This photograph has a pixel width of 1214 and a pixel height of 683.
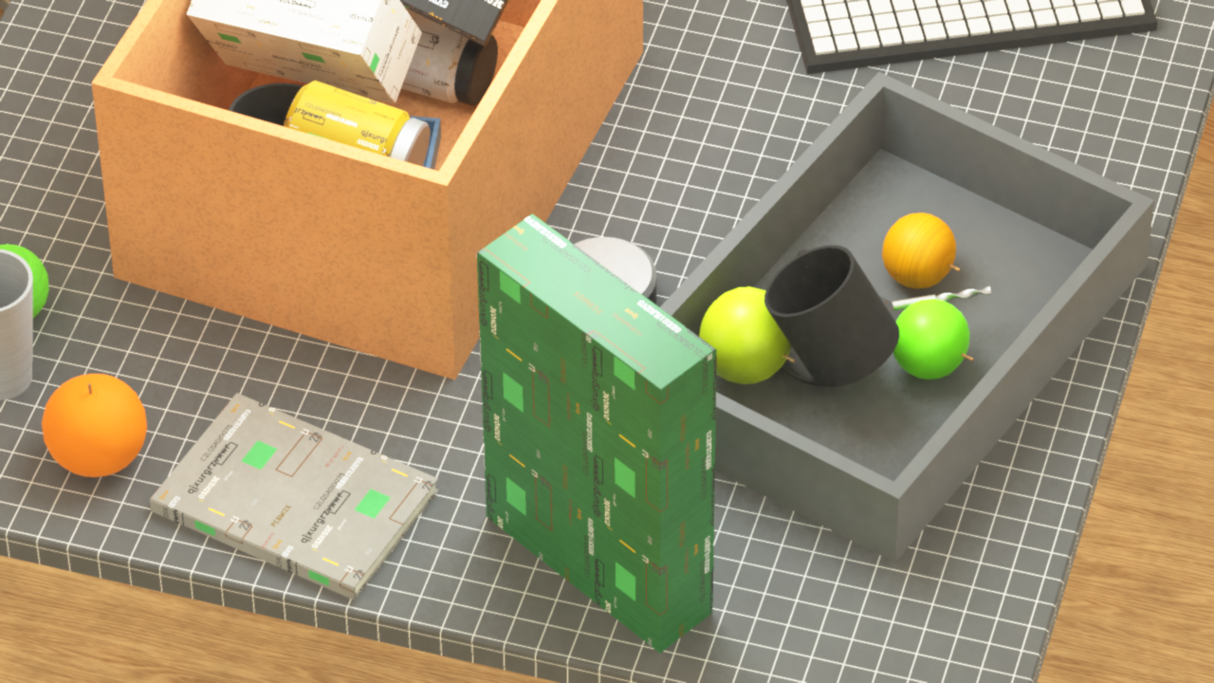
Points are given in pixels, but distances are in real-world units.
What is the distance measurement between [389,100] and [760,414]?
39.5 centimetres

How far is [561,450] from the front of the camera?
12.165 ft

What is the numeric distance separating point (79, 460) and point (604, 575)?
0.422 metres

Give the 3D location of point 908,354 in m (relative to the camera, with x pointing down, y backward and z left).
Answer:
(0.010, -3.914, -0.236)

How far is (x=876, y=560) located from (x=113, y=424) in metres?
0.596

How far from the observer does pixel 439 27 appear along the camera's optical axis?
4.129 meters

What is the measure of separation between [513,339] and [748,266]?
37.3 cm

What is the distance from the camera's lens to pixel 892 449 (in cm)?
390.1

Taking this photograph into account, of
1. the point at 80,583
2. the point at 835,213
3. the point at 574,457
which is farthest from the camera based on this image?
the point at 80,583

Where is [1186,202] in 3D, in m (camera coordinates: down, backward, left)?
(-0.146, -5.258, -0.609)

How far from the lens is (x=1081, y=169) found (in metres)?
4.006

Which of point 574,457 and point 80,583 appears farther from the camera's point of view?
point 80,583

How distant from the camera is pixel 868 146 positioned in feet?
13.448

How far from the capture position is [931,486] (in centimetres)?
382.3

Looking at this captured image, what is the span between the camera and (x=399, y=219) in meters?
3.845

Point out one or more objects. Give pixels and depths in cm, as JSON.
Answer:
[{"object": "mug", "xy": [832, 315], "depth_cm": 383.1}, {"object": "box", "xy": [597, 432], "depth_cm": 365.1}]

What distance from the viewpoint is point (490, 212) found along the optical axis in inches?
154.39

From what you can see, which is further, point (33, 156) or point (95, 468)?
point (33, 156)
